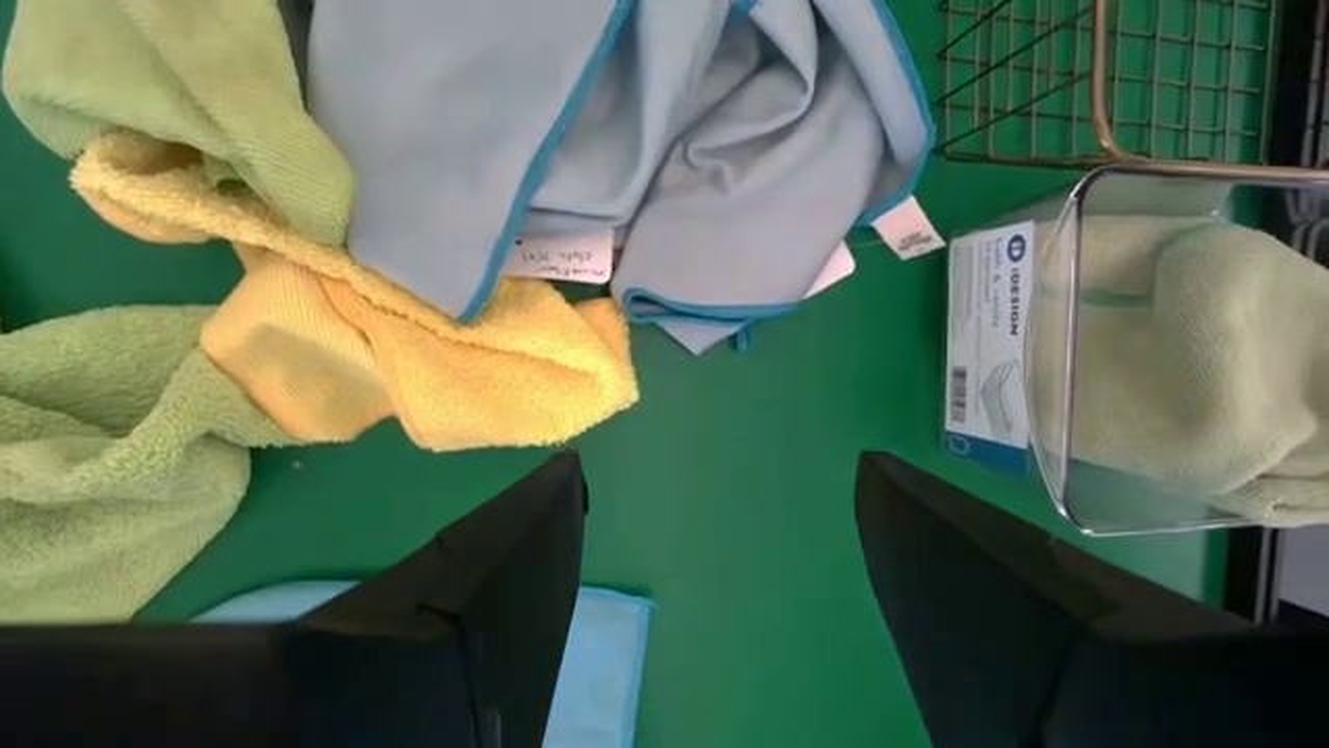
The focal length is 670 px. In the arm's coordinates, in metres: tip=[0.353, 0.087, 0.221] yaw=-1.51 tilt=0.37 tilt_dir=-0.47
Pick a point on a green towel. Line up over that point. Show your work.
Green towel: at (136, 508)
Spot straight below the gripper: (604, 398)
Gap right in the picture ≈ -0.181 m
Gap up in the picture ≈ -0.037 m
Picture right, in the arm's axes = (cos(yaw), sin(yaw)) = (cos(-1.51), sin(-1.51)) = (0.061, -0.998)
Picture up, in the arm's axes = (-sin(yaw), cos(yaw)) = (0.998, 0.061)
Move = gap right * picture right + gap up * picture up = -0.181 * (0.061, -0.998) + (-0.037) * (0.998, 0.061) = (-0.048, 0.178) m
Target = tip + move = (0.353, 0.087) + (-0.048, 0.178) = (0.305, 0.265) m
Length of the move = sqrt((-0.048)^2 + 0.178^2) = 0.184 m
Lined up already (within 0.02 m)? 0.184 >= 0.02, so no
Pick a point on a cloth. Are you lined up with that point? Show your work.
Cloth: at (1201, 350)
Spot straight below the gripper: (604, 398)
Gap right in the picture ≈ 0.273 m
Gap up in the picture ≈ 0.021 m
Picture right, in the arm's axes = (cos(yaw), sin(yaw)) = (cos(-1.51), sin(-1.51)) = (0.061, -0.998)
Picture up, in the arm's axes = (-sin(yaw), cos(yaw)) = (0.998, 0.061)
Move = gap right * picture right + gap up * picture up = 0.273 * (0.061, -0.998) + 0.021 * (0.998, 0.061) = (0.038, -0.271) m
Target = tip + move = (0.353, 0.087) + (0.038, -0.271) = (0.391, -0.184) m
Length of the move = sqrt(0.038^2 + (-0.271)^2) = 0.274 m
Lined up (within 0.02 m)? 0.274 >= 0.02, so no
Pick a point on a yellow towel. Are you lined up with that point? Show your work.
Yellow towel: at (343, 354)
Spot straight below the gripper: (604, 398)
Gap right in the picture ≈ -0.105 m
Gap up in the picture ≈ 0.020 m
Picture right, in the arm's axes = (cos(yaw), sin(yaw)) = (cos(-1.51), sin(-1.51)) = (0.061, -0.998)
Picture up, in the arm's axes = (-sin(yaw), cos(yaw)) = (0.998, 0.061)
Move = gap right * picture right + gap up * picture up = -0.105 * (0.061, -0.998) + 0.020 * (0.998, 0.061) = (0.014, 0.106) m
Target = tip + move = (0.353, 0.087) + (0.014, 0.106) = (0.367, 0.193) m
Length of the move = sqrt(0.014^2 + 0.106^2) = 0.107 m
Lined up (within 0.02 m)? 0.107 >= 0.02, so no
